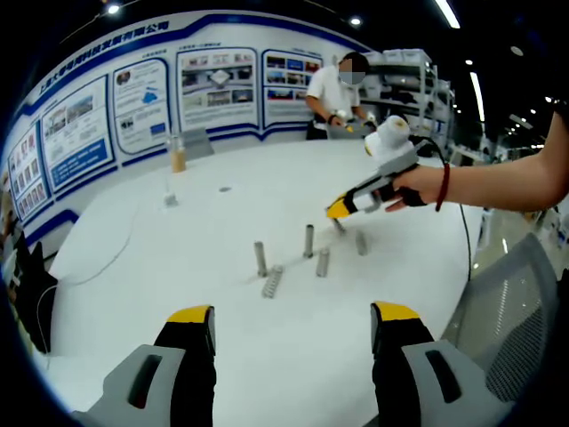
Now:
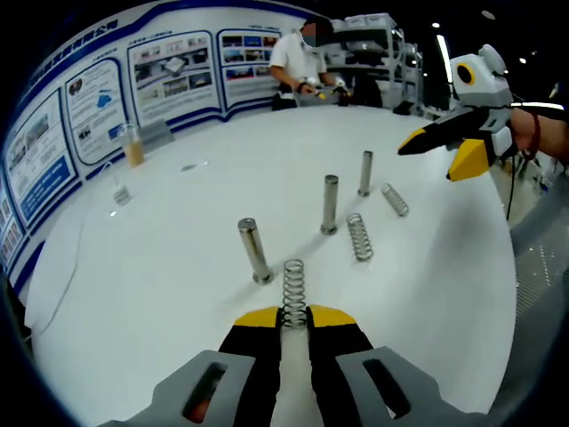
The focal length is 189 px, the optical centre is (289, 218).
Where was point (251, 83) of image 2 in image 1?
[289, 105]
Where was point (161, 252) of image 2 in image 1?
[202, 249]
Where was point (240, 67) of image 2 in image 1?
[281, 88]
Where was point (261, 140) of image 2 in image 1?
[286, 175]
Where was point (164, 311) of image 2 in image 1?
[201, 282]
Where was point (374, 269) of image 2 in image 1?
[325, 282]
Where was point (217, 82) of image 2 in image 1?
[258, 100]
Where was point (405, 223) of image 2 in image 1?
[361, 260]
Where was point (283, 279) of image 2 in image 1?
[272, 277]
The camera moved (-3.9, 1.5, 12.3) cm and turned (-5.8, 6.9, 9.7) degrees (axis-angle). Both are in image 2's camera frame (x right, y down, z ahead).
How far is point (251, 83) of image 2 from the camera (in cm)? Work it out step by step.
In image 1: (289, 105)
Lens distortion: too large to triangulate
Depth ≈ 189.5 cm
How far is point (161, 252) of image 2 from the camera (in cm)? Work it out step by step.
In image 1: (202, 249)
Lens distortion: too large to triangulate
Depth ≈ 17.8 cm
